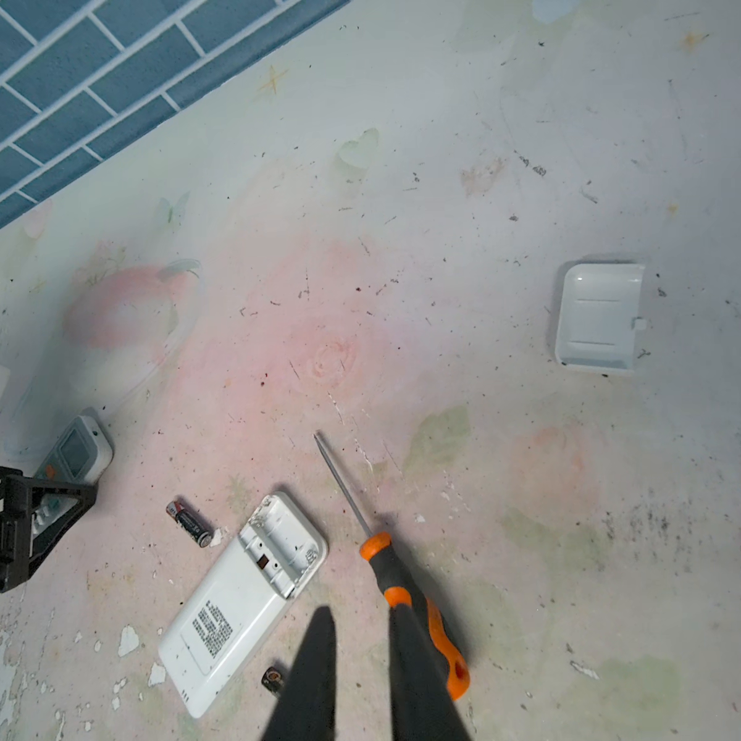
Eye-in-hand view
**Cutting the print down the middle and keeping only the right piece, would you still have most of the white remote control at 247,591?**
no

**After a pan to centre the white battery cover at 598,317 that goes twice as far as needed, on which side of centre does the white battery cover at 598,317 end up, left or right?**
left

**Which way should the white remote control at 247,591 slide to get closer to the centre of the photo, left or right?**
right

